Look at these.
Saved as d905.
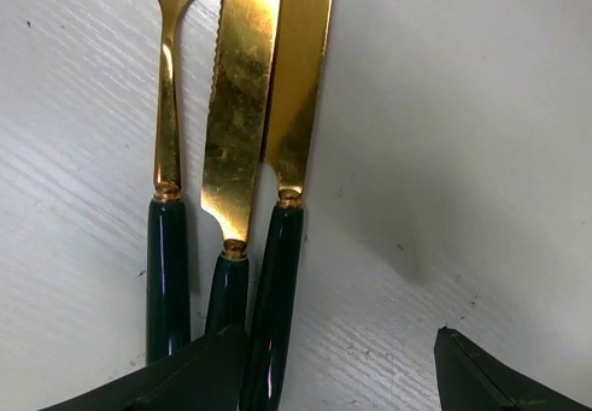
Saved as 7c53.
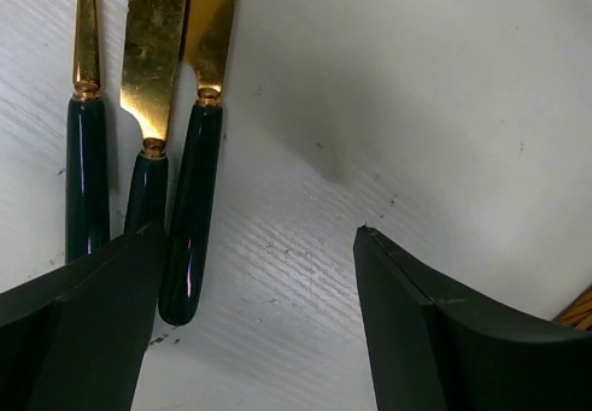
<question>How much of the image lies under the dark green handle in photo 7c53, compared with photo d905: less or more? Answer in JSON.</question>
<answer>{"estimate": "more"}</answer>
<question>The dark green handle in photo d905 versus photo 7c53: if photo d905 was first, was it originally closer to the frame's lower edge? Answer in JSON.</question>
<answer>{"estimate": "yes"}</answer>
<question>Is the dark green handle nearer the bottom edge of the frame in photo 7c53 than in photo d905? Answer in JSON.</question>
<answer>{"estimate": "no"}</answer>
